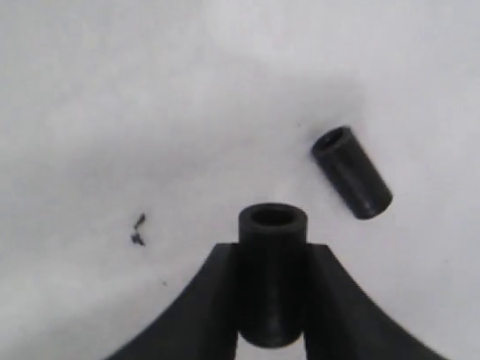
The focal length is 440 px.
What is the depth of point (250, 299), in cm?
10.6
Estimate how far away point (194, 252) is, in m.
0.182
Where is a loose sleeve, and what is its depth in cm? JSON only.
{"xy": [351, 171], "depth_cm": 19.3}
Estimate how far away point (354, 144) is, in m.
0.194
